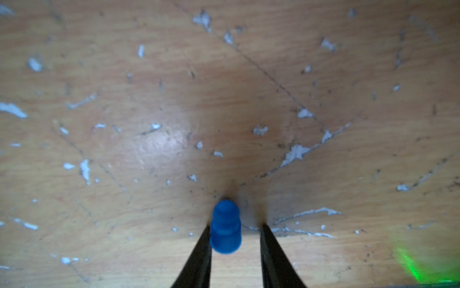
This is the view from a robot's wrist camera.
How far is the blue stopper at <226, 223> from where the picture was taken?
About 7 cm.

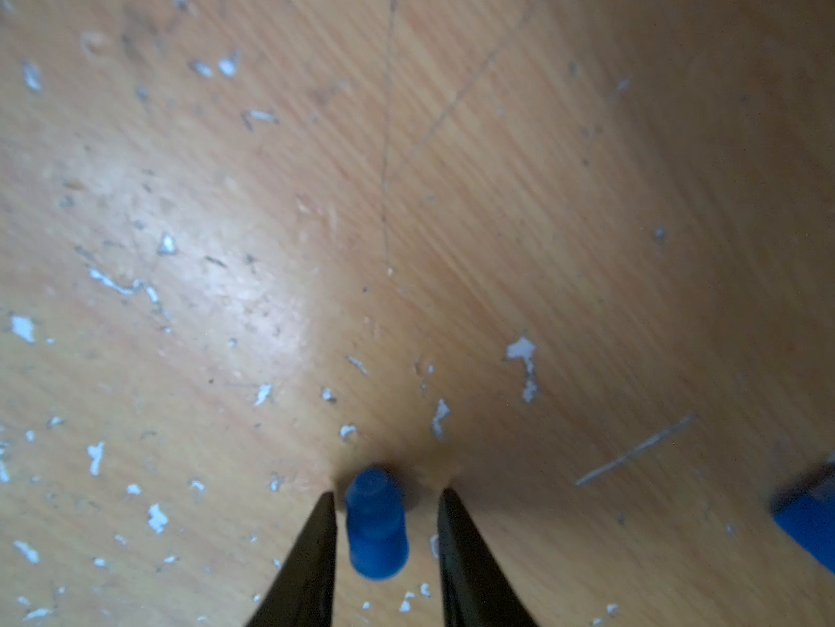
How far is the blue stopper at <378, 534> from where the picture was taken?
About 8 cm.

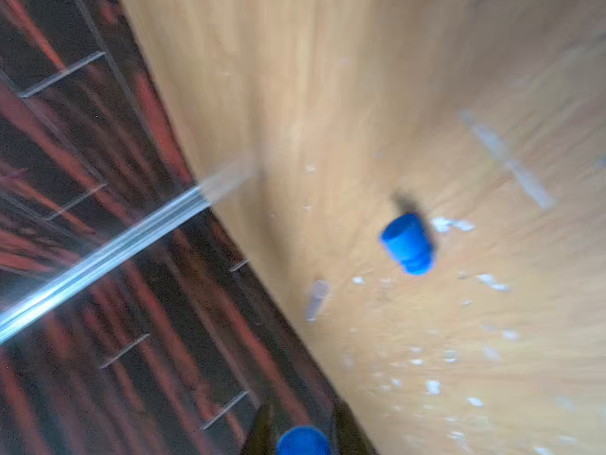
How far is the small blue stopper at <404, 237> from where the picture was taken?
About 13 cm.

